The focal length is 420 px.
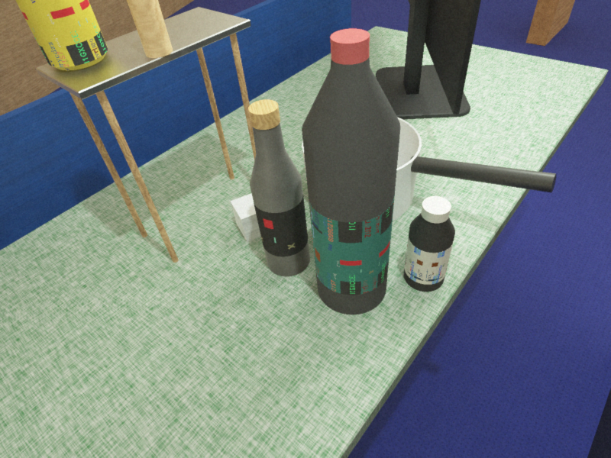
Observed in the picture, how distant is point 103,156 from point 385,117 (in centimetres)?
37.2

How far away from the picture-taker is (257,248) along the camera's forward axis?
0.599 meters

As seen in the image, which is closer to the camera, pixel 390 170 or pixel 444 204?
pixel 390 170

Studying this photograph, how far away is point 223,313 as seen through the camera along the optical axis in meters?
0.524

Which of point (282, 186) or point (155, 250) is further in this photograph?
point (155, 250)

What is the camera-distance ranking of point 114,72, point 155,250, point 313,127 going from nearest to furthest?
point 313,127 → point 114,72 → point 155,250

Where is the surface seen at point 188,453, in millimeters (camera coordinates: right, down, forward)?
(-115, 219, 410)

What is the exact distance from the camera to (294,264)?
0.543 meters

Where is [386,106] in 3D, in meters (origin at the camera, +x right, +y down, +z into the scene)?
(0.067, -0.102, 0.349)

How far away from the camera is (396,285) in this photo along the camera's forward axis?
1.750 ft

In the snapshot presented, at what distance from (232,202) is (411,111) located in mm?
421

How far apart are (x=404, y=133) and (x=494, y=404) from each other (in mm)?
964

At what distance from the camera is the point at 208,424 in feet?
1.404

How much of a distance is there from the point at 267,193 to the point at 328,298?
0.148 metres

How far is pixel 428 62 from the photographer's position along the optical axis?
983 millimetres

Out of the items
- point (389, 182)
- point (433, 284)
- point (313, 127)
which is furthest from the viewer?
point (433, 284)

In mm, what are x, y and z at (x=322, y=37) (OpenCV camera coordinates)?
(48, -533, 1163)

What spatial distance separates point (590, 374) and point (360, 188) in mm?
1295

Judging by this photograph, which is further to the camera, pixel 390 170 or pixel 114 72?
pixel 114 72

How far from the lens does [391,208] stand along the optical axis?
1.368 feet

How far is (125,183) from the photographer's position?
29.05 inches

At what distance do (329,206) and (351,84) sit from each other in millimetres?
113

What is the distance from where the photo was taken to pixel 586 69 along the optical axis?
2.944ft
